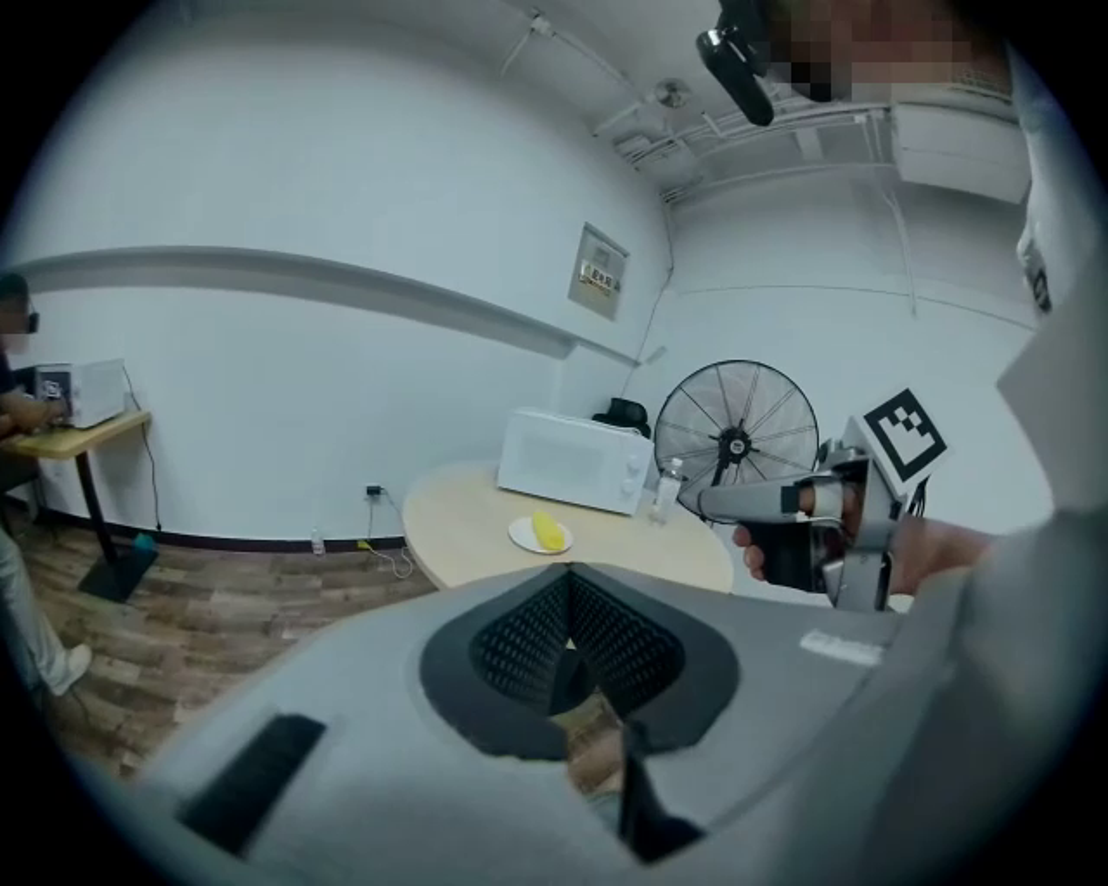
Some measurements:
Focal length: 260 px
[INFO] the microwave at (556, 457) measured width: 261mm
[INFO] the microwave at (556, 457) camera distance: 794mm
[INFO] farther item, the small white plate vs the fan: the fan
